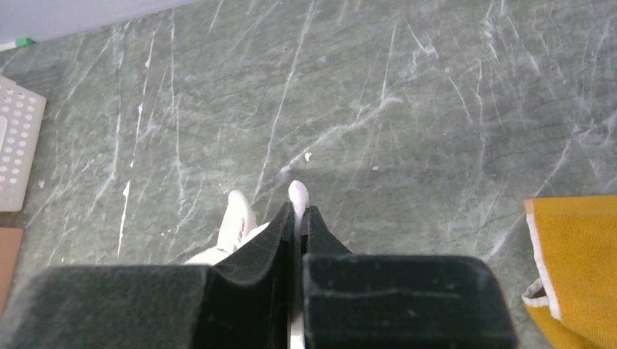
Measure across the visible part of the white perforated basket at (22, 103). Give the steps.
Real size ≈ 18.3 cm
Edges: (22, 88), (22, 205)
Size in the image = 205 - 88 = 117 px
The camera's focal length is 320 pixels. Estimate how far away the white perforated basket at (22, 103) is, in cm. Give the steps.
Distance from the camera = focal length · real size / size in the image = 320 · 18.3 / 117 = 50.1 cm
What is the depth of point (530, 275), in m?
0.264
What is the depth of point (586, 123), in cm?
27.6
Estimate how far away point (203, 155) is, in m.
0.399
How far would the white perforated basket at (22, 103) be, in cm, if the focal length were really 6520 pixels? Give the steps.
Distance from the camera = focal length · real size / size in the image = 6520 · 18.3 / 117 = 1019.8 cm
